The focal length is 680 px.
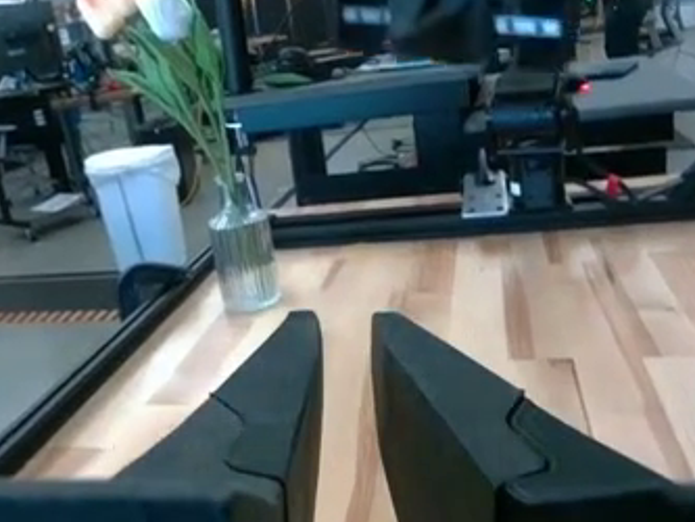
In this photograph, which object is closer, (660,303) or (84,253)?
(660,303)

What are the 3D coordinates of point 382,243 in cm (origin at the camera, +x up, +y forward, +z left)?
(2.1, 77.1, -3.8)

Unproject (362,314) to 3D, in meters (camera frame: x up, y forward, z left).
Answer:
(-0.046, 0.604, -0.011)

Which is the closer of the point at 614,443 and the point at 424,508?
the point at 424,508

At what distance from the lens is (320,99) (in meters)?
1.10

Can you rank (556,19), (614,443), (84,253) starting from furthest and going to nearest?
(84,253) > (556,19) > (614,443)

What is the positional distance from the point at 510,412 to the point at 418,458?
15 millimetres

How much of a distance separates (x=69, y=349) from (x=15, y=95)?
2.35 meters

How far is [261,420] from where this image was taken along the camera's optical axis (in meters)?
0.07

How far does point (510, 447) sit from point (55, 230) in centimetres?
475.6

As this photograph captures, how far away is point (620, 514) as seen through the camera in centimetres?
4.4

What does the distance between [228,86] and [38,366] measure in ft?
5.86

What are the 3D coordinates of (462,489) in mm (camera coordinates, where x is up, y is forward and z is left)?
(-23, 70, -11)

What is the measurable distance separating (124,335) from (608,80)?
3.283 ft

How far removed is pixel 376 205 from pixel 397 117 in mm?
339

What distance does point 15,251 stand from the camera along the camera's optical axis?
13.143 feet

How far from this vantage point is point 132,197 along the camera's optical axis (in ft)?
10.40

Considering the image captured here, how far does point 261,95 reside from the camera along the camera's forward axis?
3.751 feet

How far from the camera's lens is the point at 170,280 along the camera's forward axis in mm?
692

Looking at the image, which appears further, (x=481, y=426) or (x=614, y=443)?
(x=614, y=443)

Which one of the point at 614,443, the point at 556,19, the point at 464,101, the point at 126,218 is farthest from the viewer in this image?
the point at 126,218

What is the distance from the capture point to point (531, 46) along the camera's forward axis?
1.613ft

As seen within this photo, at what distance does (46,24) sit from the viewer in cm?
426.1
